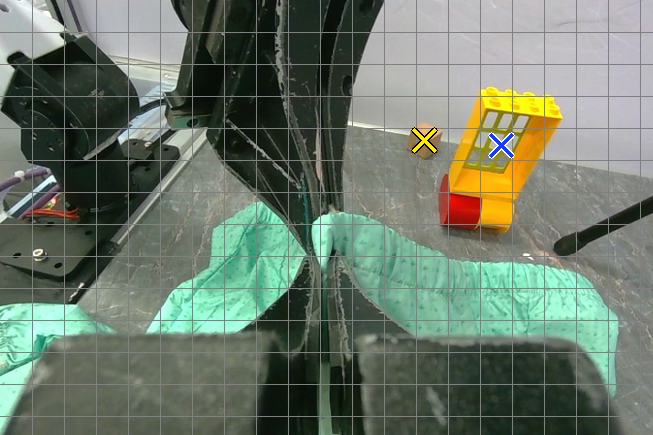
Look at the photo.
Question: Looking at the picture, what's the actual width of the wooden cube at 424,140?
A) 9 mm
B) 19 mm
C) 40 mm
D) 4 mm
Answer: C) 40 mm

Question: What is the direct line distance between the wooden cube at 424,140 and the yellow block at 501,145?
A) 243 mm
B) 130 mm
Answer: B) 130 mm

